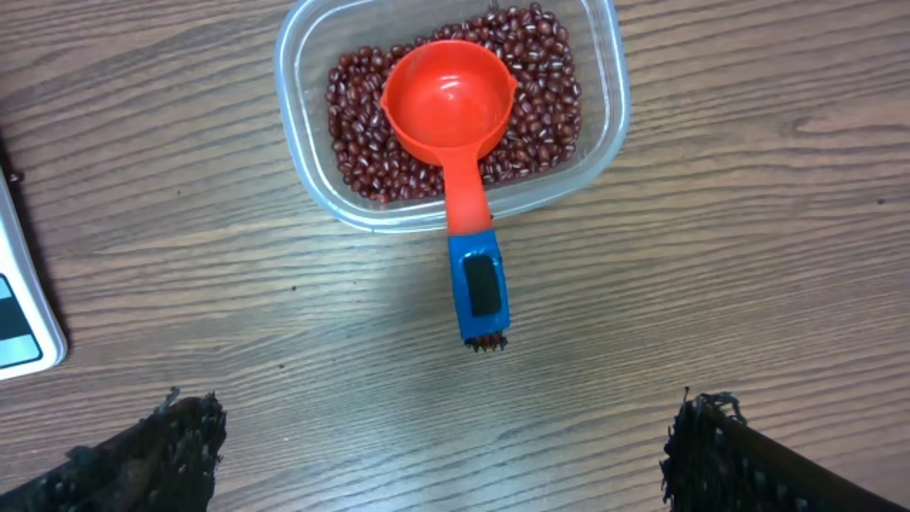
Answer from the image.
Q: In the end effector's frame, what's the up/down move from the current aim to the orange scoop seen at 450,86 (inches)? Number only. Use signs: + is up.
A: 2.0
Q: What planar move lines the claw up with the bowl seen at 330,27, no forward motion (inches)? Number only. Count right and up as positive.
A: [-2.3, 3.1]
Q: Is the scale seen at 33,343 still farther away than 10in along the line the tool tip is pointing?
A: No
